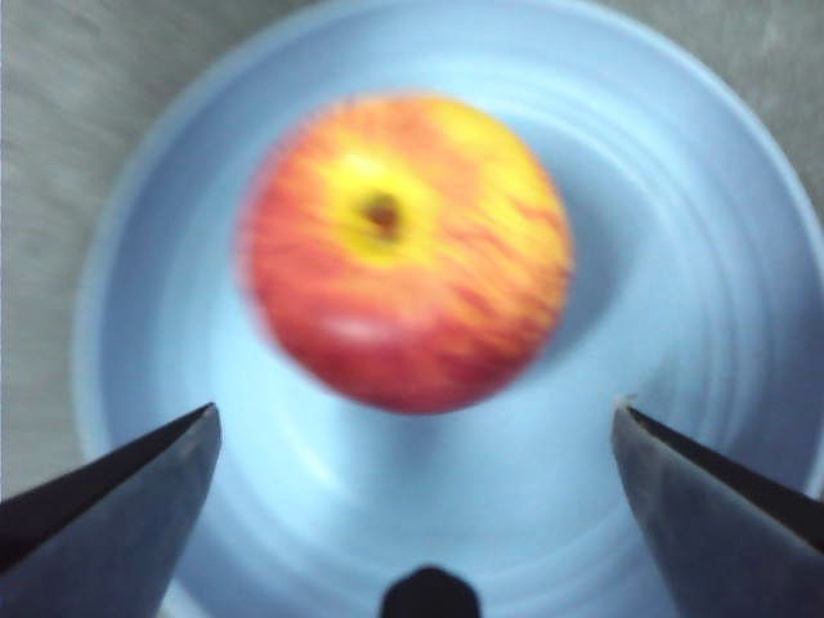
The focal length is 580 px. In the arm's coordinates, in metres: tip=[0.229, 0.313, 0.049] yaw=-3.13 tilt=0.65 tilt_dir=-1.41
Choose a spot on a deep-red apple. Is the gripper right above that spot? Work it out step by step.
Deep-red apple: at (406, 251)
Spot straight below the gripper: (421, 419)
Offset right in the image ≈ 0.001 m
Offset up in the image ≈ 0.027 m
Image right, in the arm's axes = (cos(yaw), sin(yaw)) = (cos(-3.13), sin(-3.13)) = (-1.000, -0.012)
Image up, in the arm's axes = (-sin(yaw), cos(yaw)) = (0.012, -1.000)
Move = offset right · image right + offset up · image up = 0.001 · (-1.000, -0.012) + 0.027 · (0.012, -1.000) = (-0.001, -0.027) m
Target = tip + move = (0.229, 0.313) + (-0.001, -0.027) = (0.228, 0.286) m
Distance to move = √((-0.001)² + (-0.027)²) = 0.027 m
Lined up (within 0.02 m)? 0.027 ≥ 0.02, so no
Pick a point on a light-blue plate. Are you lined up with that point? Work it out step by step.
Light-blue plate: at (683, 193)
Spot straight below the gripper: (421, 419)
Offset right in the image ≈ 0.074 m
Offset up in the image ≈ 0.067 m
Image right, in the arm's axes = (cos(yaw), sin(yaw)) = (cos(-3.13), sin(-3.13)) = (-1.000, -0.012)
Image up, in the arm's axes = (-sin(yaw), cos(yaw)) = (0.012, -1.000)
Move = offset right · image right + offset up · image up = 0.074 · (-1.000, -0.012) + 0.067 · (0.012, -1.000) = (-0.073, -0.068) m
Target = tip + move = (0.229, 0.313) + (-0.073, -0.068) = (0.156, 0.245) m
Distance to move = √((-0.073)² + (-0.068)²) = 0.100 m
Lined up (within 0.02 m)? 0.100 ≥ 0.02, so no
